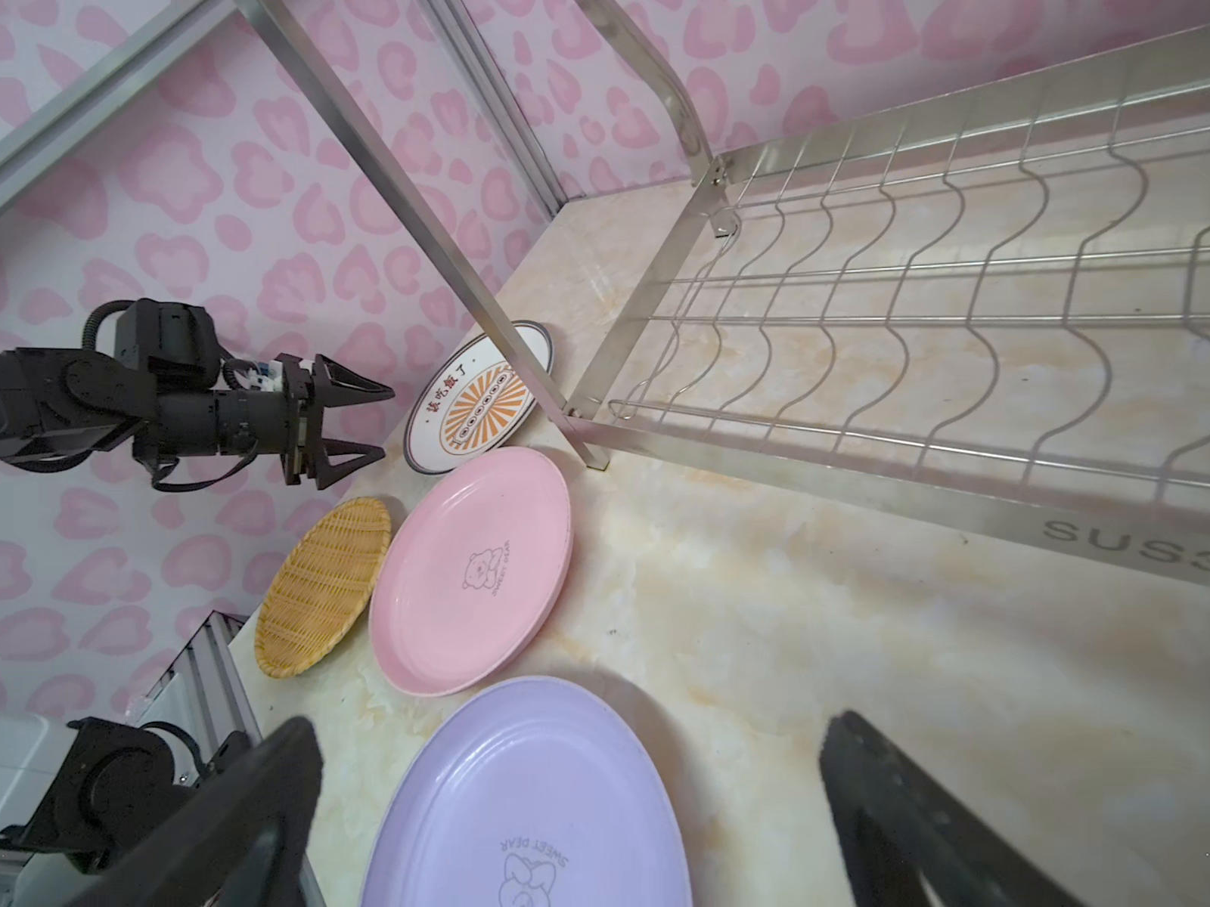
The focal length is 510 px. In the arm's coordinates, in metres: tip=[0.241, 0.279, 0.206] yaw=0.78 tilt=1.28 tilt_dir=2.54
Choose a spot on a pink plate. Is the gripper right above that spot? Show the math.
Pink plate: at (476, 561)
Spot straight below the gripper: (805, 867)
Offset right in the picture: about -0.205 m
Offset up in the picture: about 0.211 m
Picture right, in the arm's axes = (cos(yaw), sin(yaw)) = (cos(0.78), sin(0.78)) = (0.711, 0.703)
Picture up, in the arm's axes = (-sin(yaw), cos(yaw)) = (-0.703, 0.711)
Move = offset right * picture right + offset up * picture up = -0.205 * (0.711, 0.703) + 0.211 * (-0.703, 0.711) = (-0.294, 0.006) m
Goal = tip + move = (0.241, 0.279) + (-0.294, 0.006) = (-0.053, 0.285) m
Length of the move = sqrt((-0.294)^2 + 0.006^2) = 0.294 m
Lined up (within 0.02 m)? 0.294 >= 0.02, so no
